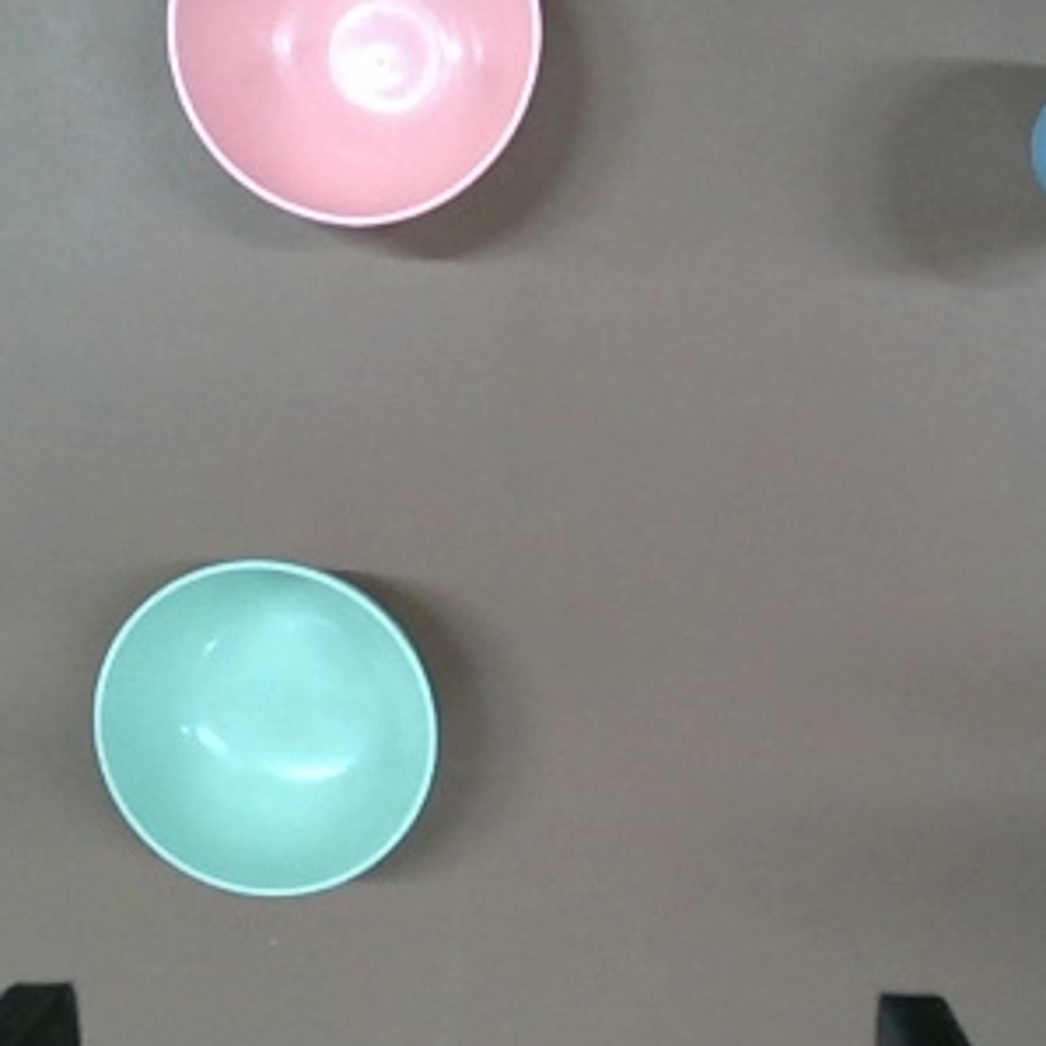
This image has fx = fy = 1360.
0.09m of clearance, enough for the blue bowl seen at <264, 697>?
no
Tell me the distance from the viewpoint to the blue bowl seen at <264, 697>. Give it in meters. Number only.
0.578
